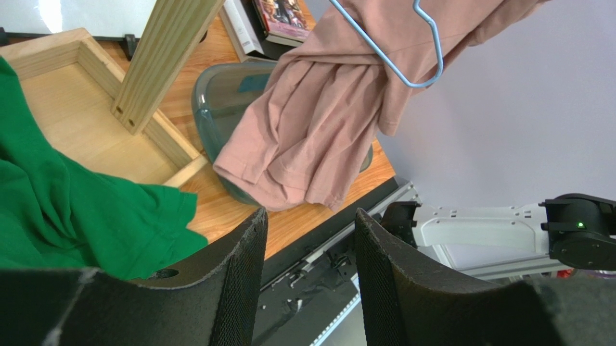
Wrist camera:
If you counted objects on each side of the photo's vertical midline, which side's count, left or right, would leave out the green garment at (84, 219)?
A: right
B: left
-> A
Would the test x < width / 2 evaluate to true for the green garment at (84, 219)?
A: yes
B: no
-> A
